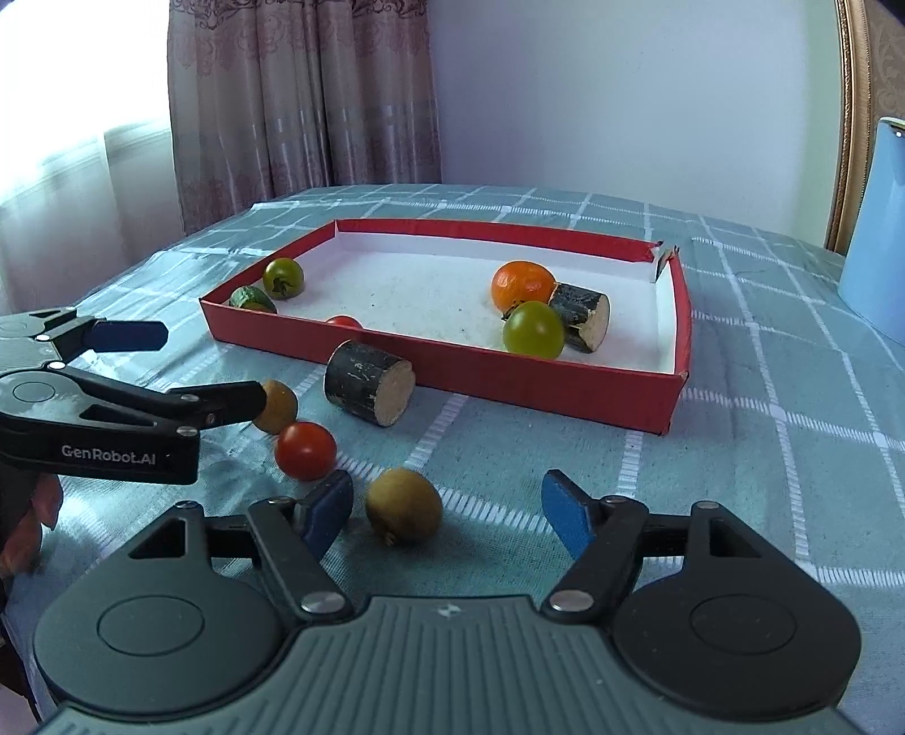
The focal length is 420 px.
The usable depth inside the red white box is 32 mm.
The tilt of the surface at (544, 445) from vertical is 90 deg.
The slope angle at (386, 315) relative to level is 1 deg.
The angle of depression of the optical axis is 35 deg.
